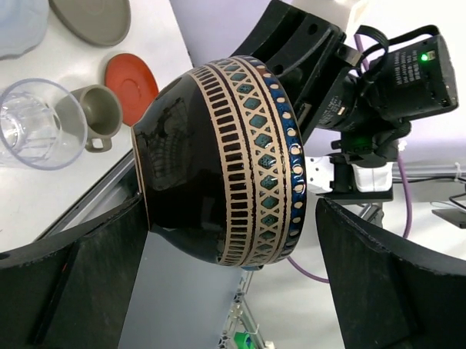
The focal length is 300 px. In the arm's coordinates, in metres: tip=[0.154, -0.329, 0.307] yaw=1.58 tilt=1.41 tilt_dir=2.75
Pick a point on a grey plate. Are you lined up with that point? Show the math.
Grey plate: pixel (93, 7)
Spot straight below the gripper: left of the image
Gap right in the image ≈ 0.107 m
Gap up in the image ≈ 0.307 m
Image right, in the arm's axes = (cos(yaw), sin(yaw)) = (cos(1.58), sin(1.58)) = (-0.009, 1.000)
Image up, in the arm's axes = (-sin(yaw), cos(yaw)) = (-1.000, -0.009)
Move = gap right × image right + gap up × image up = 0.107 × (-0.009, 1.000) + 0.307 × (-1.000, -0.009) = (-0.308, 0.104) m
Target = tip + move = (0.154, -0.329) + (-0.308, 0.104) = (-0.154, -0.225) m
Length of the move = √((-0.308)² + 0.104²) = 0.325 m
Lined up (within 0.02 m)? 0.325 ≥ 0.02, so no
